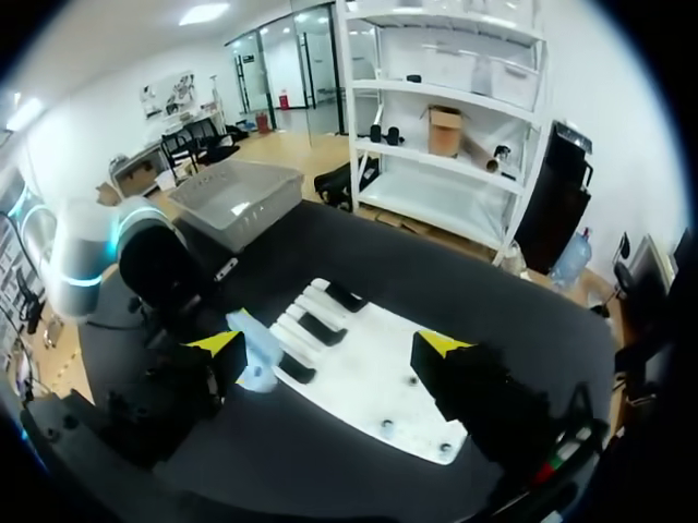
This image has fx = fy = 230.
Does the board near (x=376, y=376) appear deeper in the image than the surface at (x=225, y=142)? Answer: no
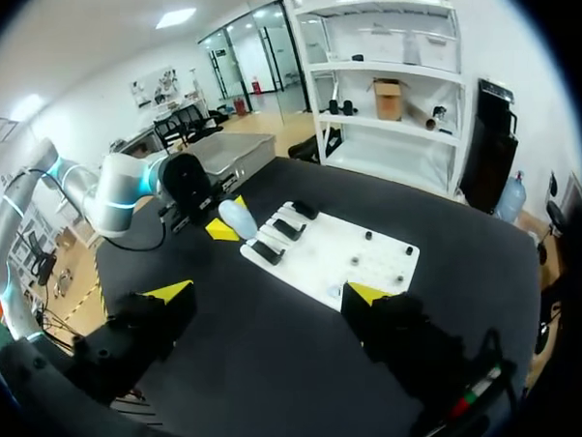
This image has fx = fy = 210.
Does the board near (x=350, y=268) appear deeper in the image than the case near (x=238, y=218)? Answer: yes
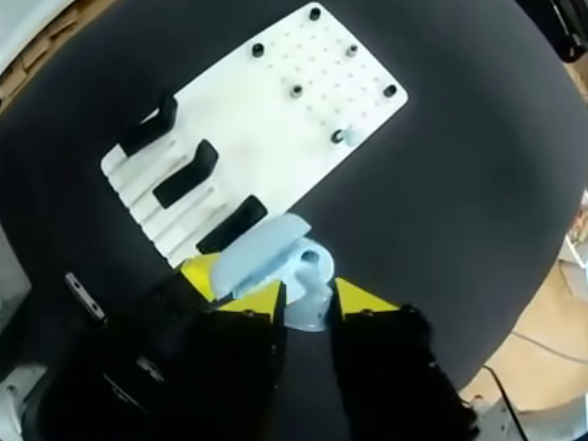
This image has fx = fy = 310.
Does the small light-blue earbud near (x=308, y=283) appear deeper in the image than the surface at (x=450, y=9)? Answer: no
